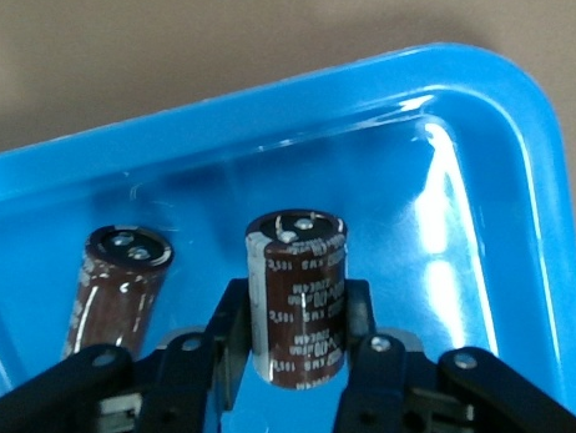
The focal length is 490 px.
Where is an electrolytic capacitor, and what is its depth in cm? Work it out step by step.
Position in the image: (294, 247)
Endpoints: (296, 210), (296, 388)
Apparent span = 388 - 210 = 178 px
True span ~ 5.1 cm
Distance from the camera = focal length * true span / apparent span = 490 * 5.1 / 178 = 14.0 cm
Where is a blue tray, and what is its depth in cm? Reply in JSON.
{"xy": [428, 145], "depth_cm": 16.6}
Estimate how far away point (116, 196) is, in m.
0.17
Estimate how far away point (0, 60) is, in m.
0.17
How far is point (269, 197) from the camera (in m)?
0.17
